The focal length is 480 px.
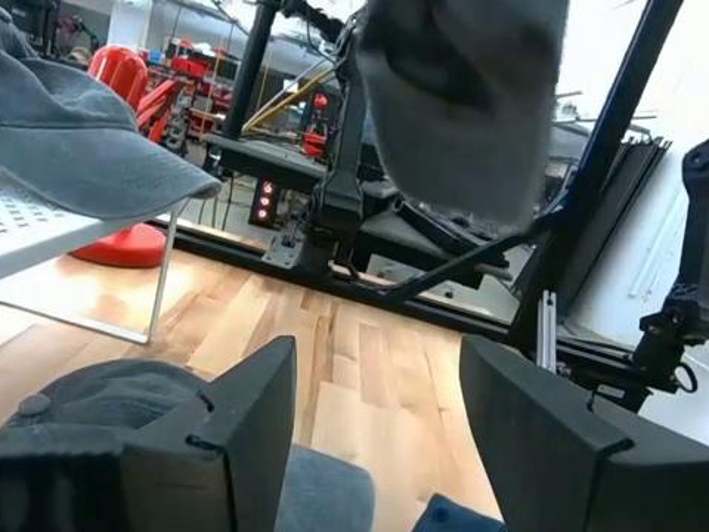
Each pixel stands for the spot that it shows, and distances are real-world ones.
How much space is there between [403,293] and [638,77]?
1.565ft

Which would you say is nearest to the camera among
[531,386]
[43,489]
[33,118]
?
[43,489]

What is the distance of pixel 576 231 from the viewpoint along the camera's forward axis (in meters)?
0.744

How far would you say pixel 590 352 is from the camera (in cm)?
72.7

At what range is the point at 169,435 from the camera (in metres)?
0.062

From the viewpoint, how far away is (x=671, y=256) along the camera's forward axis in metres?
3.339

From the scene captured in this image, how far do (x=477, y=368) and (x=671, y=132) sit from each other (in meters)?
4.151

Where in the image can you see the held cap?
(460, 89)

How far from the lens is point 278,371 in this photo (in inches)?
3.36

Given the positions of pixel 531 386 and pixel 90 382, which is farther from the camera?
pixel 90 382

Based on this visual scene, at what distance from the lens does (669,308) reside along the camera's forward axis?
0.709 meters

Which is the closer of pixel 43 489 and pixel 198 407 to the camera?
pixel 43 489

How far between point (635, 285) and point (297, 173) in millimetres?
3309

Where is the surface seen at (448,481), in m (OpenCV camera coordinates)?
(0.079, 0.183, 0.407)

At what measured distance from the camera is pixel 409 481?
39.6 cm

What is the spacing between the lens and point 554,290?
75.0 centimetres

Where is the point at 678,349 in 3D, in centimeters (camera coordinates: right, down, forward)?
(47.4, 12.2, 71.1)

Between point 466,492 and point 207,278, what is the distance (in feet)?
1.493
